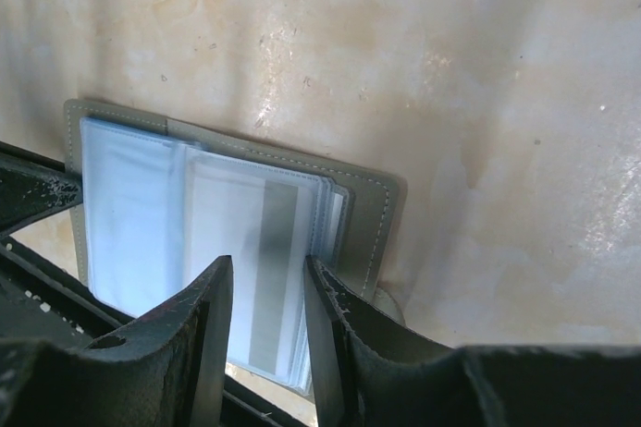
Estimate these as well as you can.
The card holder at pixel x=191, y=214 within 9cm of the fingers' ends? Return JSON.
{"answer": true}

